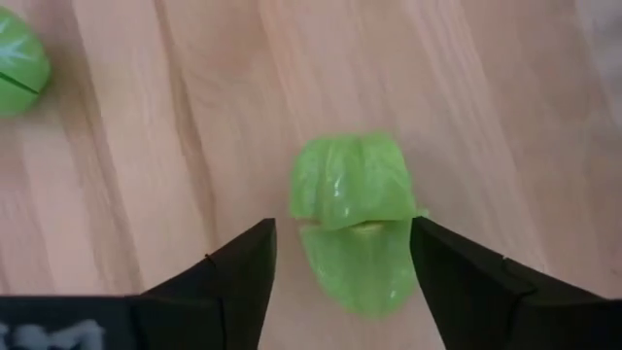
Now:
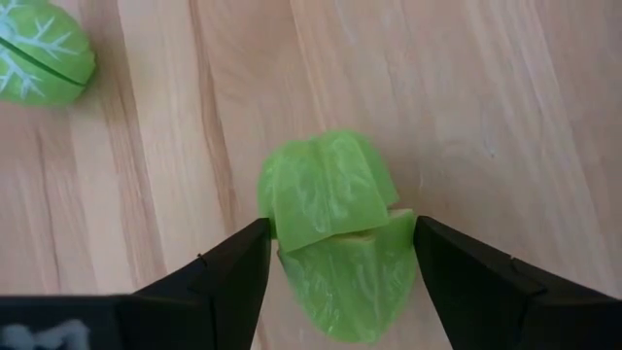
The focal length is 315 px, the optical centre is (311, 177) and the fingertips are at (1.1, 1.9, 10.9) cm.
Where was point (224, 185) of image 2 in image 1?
[203, 189]
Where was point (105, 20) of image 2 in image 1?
[59, 23]
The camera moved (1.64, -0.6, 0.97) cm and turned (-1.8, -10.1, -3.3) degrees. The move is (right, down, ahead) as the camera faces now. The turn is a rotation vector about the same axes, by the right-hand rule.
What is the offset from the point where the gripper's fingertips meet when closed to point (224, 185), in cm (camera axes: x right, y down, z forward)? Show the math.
In image 1: (203, 189)
Lens distortion: small
Corrected for the turn = (203, 189) rotated by (1.8, 10.1, 3.3) degrees = (262, 174)
Shift in x = 262 - 224 = 38 px
Pixels from centre = 262 - 311 = -49 px
Depth = (focal length · move right - pixels from centre · move ahead) / shift = (315 · 1.64 - (-49) · 0.97) / 38 = (516.6 - (-47.53)) / 38 = 564.13 / 38 = 14.8 cm
Right of the camera = (x - centre x) · depth / focal length = (224 - 311) · 14.8 / 315 = -4.1 cm
Down from the camera = (y - centre y) · depth / focal length = (185 - 177) · 14.8 / 315 = 0.4 cm
Offset = (right, down, depth) - fingertips = (-4.1, 0.4, 14.8) - (1.1, 1.9, 10.9) = (-5.2, -1.5, 3.9) cm
Between the fingers? no
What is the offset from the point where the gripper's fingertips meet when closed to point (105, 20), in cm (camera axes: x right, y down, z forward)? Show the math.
In image 1: (59, 23)
Lens distortion: small
Corrected for the turn = (59, 23) rotated by (1.8, 10.1, 3.3) degrees = (145, 17)
Shift in x = 145 - 105 = 40 px
Pixels from centre = 145 - 311 = -166 px
Depth = (focal length · move right - pixels from centre · move ahead) / shift = (315 · 1.64 - (-166) · 0.97) / 40 = (516.6 - (-161.02)) / 40 = 677.62 / 40 = 16.9 cm
Right of the camera ≈ -11.2 cm
Down from the camera ≈ -8.5 cm
Offset = (right, down, depth) - fingertips = (-11.2, -8.5, 16.9) - (1.1, 1.9, 10.9) = (-12.3, -10.4, 6.0) cm
Between the fingers? no
